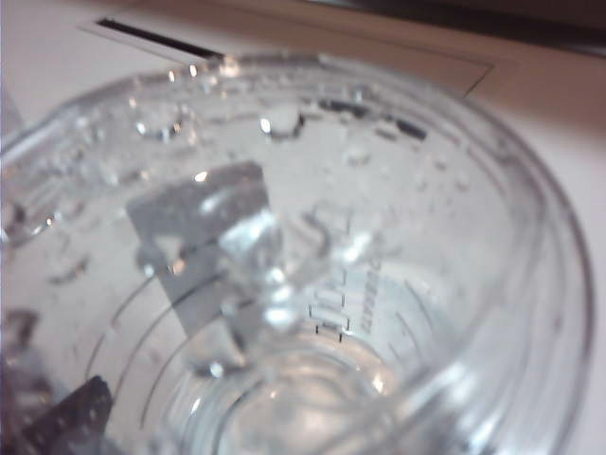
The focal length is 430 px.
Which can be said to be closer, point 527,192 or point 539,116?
point 527,192

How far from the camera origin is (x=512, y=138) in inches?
9.50

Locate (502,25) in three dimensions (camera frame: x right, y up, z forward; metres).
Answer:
(0.151, 0.156, 0.337)

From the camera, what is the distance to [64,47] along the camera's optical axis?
39.4 centimetres

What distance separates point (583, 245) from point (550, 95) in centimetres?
12.7

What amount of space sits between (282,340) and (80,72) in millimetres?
307

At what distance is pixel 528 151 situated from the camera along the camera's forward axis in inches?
9.10

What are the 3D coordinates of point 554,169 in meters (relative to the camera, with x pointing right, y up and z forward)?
(0.125, 0.029, 0.220)

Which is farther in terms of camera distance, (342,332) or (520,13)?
(520,13)

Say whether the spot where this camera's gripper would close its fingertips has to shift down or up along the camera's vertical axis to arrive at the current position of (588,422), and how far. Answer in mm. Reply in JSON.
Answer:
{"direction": "down", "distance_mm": 24}

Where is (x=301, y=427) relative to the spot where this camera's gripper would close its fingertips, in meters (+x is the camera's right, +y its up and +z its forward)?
(0.007, -0.031, 0.051)

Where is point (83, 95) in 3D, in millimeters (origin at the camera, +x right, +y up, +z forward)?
(-165, 96, 318)

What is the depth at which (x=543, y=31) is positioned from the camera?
31.7 centimetres

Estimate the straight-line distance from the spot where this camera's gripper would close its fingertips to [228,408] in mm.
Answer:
64

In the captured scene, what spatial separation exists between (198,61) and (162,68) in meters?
0.03

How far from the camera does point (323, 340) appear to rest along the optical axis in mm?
170

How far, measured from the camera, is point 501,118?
25.5 centimetres

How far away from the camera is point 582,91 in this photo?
0.27 meters

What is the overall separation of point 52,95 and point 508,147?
323 mm

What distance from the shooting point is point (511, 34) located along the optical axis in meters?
0.33

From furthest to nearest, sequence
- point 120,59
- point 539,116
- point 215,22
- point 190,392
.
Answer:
1. point 215,22
2. point 120,59
3. point 539,116
4. point 190,392

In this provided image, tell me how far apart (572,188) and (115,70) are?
33.4 centimetres

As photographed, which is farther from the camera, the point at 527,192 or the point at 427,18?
the point at 427,18

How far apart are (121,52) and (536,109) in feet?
1.08

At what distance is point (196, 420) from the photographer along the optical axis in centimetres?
14.7

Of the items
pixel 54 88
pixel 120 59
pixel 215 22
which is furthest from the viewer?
pixel 215 22

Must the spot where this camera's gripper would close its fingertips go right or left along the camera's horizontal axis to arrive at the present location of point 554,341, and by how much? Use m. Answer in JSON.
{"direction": "right", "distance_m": 0.105}
